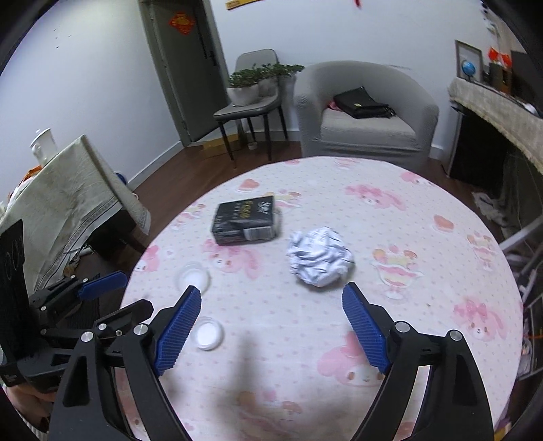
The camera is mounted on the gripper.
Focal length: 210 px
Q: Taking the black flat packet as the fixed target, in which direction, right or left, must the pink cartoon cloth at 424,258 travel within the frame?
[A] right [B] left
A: [B] left
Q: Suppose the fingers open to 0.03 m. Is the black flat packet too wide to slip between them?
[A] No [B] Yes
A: [B] Yes
